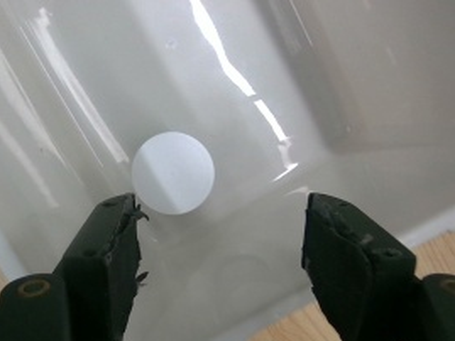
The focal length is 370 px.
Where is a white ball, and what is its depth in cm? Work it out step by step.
Position in the image: (173, 173)
Opposite edges: (172, 132), (172, 215)
Span in pixels = 215 - 132 = 83 px
Actual span ≈ 4.0 cm
Distance = focal length · actual span / span in pixels = 370 · 4.0 / 83 = 17.8 cm
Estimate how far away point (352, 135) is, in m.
0.225
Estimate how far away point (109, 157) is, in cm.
22.8
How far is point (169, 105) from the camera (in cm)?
22.4
